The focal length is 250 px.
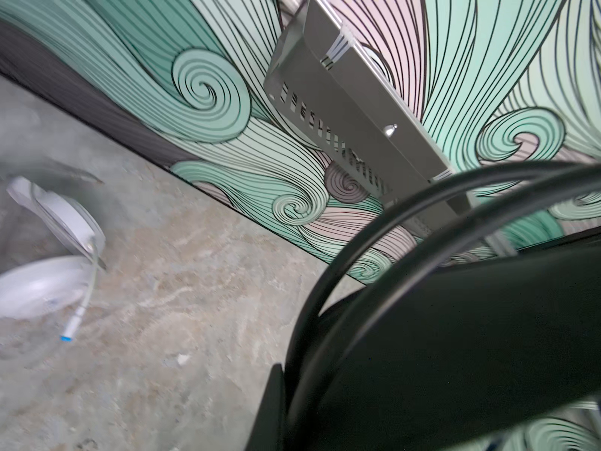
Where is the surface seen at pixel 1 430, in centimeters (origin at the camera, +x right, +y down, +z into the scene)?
(-33.1, 21.1, 25.7)

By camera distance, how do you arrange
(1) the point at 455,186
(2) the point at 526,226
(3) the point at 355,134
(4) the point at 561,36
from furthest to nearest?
(2) the point at 526,226
(4) the point at 561,36
(3) the point at 355,134
(1) the point at 455,186

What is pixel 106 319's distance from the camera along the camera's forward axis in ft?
1.174

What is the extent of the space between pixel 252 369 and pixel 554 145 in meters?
0.644

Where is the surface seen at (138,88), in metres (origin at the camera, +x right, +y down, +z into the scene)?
(-0.276, -0.217, 0.421)

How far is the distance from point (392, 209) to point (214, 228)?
1.673ft

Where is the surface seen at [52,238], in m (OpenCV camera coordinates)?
(-0.363, 0.017, 0.351)

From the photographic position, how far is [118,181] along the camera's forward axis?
0.444 m

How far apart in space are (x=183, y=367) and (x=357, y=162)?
0.397 metres

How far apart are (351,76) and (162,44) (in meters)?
0.281

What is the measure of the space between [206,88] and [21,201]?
0.980ft

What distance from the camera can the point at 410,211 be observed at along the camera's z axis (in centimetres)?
7.3

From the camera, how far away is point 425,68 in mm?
374

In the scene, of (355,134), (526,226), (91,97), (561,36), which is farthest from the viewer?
(526,226)

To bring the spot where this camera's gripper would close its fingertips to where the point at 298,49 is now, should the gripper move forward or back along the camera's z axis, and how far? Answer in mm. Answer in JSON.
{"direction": "forward", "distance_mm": 138}

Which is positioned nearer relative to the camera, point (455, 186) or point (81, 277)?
point (455, 186)

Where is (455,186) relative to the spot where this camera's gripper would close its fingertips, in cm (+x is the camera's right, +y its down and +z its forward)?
(4.6, -6.3, -2.3)

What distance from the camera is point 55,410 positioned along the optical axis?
29.0cm

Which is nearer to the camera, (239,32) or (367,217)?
(239,32)

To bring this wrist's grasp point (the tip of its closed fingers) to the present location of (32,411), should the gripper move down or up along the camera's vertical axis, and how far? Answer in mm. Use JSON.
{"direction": "down", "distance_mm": 151}

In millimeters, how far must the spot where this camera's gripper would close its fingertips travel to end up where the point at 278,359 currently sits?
480

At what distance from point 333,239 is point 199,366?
0.431 meters

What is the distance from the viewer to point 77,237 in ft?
0.977

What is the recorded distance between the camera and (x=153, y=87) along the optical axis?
41.9 cm

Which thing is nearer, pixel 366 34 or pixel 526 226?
pixel 366 34

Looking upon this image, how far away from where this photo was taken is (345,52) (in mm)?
328

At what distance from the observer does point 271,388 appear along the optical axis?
77 mm
